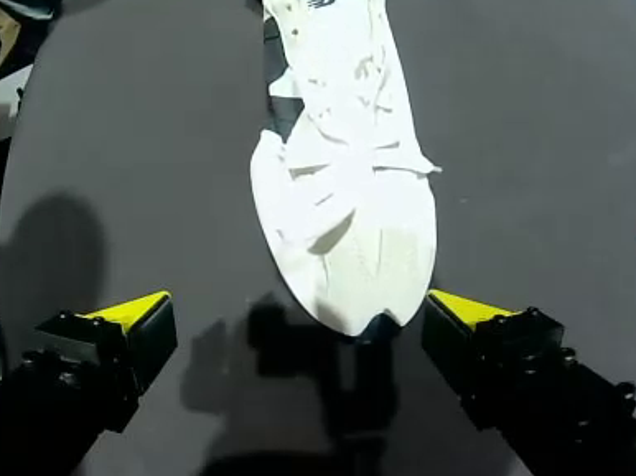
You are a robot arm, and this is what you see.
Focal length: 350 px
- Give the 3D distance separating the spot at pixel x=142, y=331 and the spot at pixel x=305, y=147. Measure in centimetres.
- Approximately 12.0 cm.
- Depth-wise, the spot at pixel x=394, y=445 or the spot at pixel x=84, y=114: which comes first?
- The spot at pixel x=394, y=445.
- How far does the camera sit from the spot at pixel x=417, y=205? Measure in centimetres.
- Approximately 17.3 cm.
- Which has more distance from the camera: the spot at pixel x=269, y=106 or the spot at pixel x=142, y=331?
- The spot at pixel x=269, y=106.
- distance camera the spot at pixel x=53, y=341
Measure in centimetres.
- Approximately 6.6 cm.
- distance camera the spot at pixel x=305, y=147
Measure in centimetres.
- Approximately 17.4 cm.
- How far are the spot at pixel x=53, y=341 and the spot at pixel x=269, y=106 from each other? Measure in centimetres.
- Approximately 23.6 cm.
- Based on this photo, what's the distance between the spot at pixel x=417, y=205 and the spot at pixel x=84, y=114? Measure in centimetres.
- Approximately 30.3 cm.
